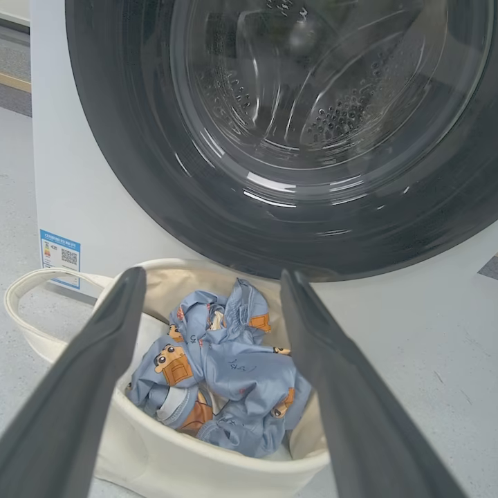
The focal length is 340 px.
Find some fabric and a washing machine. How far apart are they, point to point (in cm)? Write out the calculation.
Fabric: at (208, 369), depth ≈ 39.6 cm
Washing machine: at (328, 140), depth ≈ 39.0 cm
Gap across the image ≈ 29.9 cm
Depth gap = 39.6 - 39.0 = 0.6 cm
Distance = √(gap across the image² + depth gap²) = √(29.9² + 0.6²) = 29.9 cm
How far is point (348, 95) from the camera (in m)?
0.355
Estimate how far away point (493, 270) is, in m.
1.163
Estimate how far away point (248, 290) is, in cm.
47.8
